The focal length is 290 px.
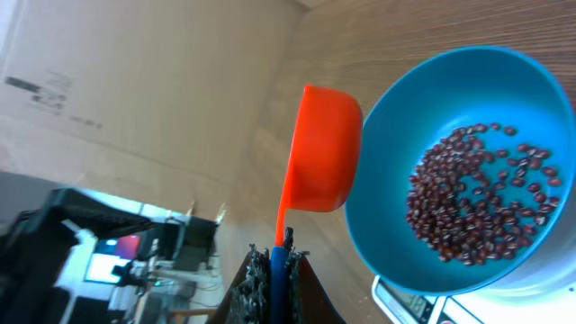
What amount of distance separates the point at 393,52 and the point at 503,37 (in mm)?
168

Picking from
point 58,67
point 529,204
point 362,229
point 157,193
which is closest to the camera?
point 529,204

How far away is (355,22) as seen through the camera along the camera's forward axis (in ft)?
1.945

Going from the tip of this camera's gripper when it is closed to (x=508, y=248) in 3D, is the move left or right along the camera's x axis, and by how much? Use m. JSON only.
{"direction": "right", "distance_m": 0.148}

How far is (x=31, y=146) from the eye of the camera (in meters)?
0.779

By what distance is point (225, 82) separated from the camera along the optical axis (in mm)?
923

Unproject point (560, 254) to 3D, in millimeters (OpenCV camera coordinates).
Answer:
(159, 54, 168)

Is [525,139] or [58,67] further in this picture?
[58,67]

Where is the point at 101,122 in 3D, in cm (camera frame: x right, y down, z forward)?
(-52.5, -10.8, 82.5)

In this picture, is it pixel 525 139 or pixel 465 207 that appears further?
pixel 465 207

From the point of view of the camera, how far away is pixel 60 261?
241mm

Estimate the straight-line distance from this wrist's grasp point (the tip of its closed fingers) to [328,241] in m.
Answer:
0.363

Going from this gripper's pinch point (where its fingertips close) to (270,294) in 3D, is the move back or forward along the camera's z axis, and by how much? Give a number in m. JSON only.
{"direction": "back", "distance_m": 0.031}

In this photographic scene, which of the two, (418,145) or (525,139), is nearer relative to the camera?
(525,139)

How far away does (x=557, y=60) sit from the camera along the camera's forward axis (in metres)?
0.242

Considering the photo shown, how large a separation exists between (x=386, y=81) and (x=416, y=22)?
0.092 meters

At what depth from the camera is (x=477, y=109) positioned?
0.237m

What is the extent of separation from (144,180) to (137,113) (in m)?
0.214

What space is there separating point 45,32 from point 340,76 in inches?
28.90

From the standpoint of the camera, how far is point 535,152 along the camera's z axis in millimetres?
196

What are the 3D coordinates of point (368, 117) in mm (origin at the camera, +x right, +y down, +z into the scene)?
(77, -40, 271)

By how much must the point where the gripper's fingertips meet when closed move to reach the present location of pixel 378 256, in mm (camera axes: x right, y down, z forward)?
(73, 40, 134)

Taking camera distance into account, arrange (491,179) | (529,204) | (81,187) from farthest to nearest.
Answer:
(81,187)
(491,179)
(529,204)

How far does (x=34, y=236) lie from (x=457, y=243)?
0.327 metres

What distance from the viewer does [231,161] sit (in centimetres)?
102.0

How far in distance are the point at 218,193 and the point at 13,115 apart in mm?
593

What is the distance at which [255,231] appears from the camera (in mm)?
720
